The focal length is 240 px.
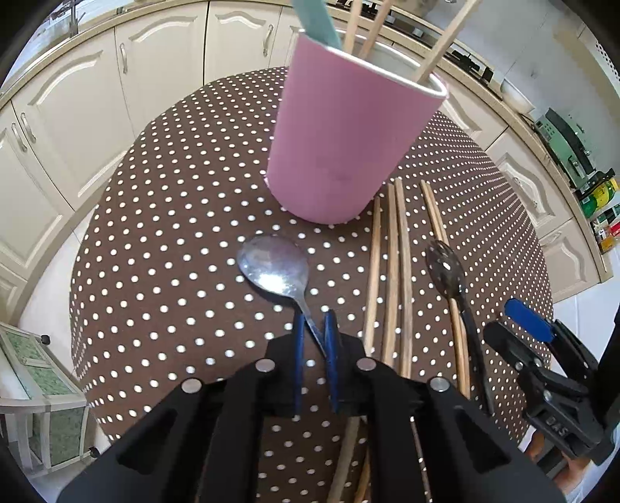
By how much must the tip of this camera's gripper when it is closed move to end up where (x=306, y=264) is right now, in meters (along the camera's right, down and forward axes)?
(-0.003, -0.032, 0.003)

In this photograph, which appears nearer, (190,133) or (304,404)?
(304,404)

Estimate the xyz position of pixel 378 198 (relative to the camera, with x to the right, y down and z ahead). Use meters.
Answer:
(0.052, -0.047, 0.176)

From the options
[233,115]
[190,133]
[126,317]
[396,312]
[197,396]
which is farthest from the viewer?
[233,115]

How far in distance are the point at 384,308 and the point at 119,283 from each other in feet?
0.529

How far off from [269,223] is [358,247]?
6.0 centimetres

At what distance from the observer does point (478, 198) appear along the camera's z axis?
0.776ft

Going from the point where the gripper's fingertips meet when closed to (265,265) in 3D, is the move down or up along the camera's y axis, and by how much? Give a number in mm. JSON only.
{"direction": "up", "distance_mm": 31}

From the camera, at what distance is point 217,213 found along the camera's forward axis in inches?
5.43

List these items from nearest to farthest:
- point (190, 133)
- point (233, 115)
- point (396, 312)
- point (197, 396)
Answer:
point (197, 396) → point (396, 312) → point (190, 133) → point (233, 115)

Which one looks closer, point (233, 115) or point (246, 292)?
point (246, 292)

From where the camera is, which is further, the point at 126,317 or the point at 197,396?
the point at 126,317

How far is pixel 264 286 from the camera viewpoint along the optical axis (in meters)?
0.123

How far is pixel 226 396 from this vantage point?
0.207 feet

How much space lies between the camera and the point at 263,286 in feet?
0.404

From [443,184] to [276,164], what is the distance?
0.599 ft

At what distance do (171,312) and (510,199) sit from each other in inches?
17.96

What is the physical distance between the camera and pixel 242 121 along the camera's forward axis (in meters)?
0.180

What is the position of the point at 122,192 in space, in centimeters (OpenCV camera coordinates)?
(-13.5, -4.8, 12.6)

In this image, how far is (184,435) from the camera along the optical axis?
44mm

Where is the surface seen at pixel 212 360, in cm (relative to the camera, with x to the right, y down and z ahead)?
(-5.0, 5.1, 10.5)

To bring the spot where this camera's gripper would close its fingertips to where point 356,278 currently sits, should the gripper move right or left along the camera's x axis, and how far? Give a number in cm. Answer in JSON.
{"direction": "right", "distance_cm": 2.8}

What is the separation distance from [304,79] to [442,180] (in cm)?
20.2

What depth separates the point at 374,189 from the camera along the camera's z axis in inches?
5.39

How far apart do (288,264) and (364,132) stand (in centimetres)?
7.9

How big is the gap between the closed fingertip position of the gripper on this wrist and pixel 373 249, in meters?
0.063

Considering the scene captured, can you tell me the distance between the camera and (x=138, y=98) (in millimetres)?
617
